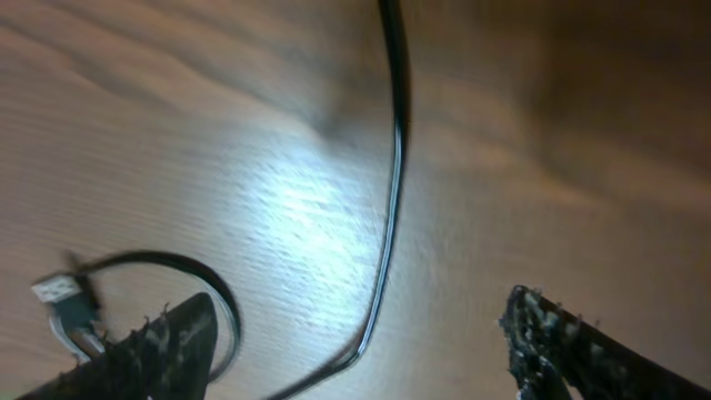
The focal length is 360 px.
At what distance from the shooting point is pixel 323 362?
19.0 cm

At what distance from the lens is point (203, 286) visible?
0.578 feet

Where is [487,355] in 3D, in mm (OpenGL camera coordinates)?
(65, -75, -172)

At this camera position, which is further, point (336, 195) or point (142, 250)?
point (142, 250)

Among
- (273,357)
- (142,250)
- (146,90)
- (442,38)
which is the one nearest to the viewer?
(442,38)

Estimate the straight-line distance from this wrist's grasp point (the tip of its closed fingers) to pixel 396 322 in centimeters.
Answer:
8.2

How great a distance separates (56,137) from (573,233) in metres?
0.212

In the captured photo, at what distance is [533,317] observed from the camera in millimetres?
88

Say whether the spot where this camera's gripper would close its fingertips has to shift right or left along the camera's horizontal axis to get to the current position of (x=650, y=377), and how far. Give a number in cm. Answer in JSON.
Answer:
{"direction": "right", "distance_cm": 4.7}

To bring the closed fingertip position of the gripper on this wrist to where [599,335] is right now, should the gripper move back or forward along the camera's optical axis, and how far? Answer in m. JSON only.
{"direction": "back", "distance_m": 0.026}

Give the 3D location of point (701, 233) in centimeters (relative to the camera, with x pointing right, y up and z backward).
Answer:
(12.7, -1.3, -13.0)

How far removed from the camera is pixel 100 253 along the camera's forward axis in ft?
0.576

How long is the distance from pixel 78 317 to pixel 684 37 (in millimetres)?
287

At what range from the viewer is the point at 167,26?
122 mm

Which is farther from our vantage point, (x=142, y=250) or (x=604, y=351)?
(x=142, y=250)

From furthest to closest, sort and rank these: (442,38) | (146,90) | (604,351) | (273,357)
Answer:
(273,357) → (146,90) → (442,38) → (604,351)

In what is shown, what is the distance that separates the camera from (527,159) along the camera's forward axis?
0.127 metres

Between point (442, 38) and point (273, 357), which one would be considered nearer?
point (442, 38)

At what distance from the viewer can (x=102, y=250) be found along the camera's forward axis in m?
0.174

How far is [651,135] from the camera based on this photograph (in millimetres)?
117

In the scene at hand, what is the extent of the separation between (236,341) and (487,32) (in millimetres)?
183

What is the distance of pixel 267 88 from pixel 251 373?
159 millimetres

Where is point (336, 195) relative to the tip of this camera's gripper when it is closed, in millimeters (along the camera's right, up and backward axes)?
(-6, 36, -48)

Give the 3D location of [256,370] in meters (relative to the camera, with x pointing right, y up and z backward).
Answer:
(-0.054, -0.096, -0.201)

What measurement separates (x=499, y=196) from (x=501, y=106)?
3.4 centimetres

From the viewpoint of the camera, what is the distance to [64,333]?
20.0cm
